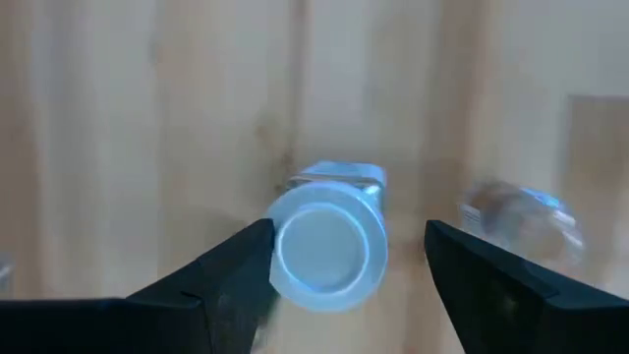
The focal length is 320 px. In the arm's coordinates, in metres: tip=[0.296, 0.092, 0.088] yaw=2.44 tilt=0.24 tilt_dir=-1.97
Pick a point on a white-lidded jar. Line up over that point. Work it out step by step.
White-lidded jar: pixel (329, 246)
Where the gripper would land: (351, 231)
Gap right in the picture ≈ -0.007 m
Gap up in the picture ≈ -0.002 m
Picture right, in the arm's axes = (cos(yaw), sin(yaw)) = (cos(2.44), sin(2.44)) = (-0.764, 0.645)
Picture up, in the arm's axes = (-sin(yaw), cos(yaw)) = (-0.645, -0.764)
Move = gap right · picture right + gap up · picture up = -0.007 · (-0.764, 0.645) + (-0.002) · (-0.645, -0.764) = (0.007, -0.003) m
Goal = tip + move = (0.296, 0.092) + (0.007, -0.003) = (0.303, 0.089) m
Length of the move = √(0.007² + (-0.003)²) = 0.008 m
Already lined up (within 0.02 m)? 0.008 < 0.02, so yes
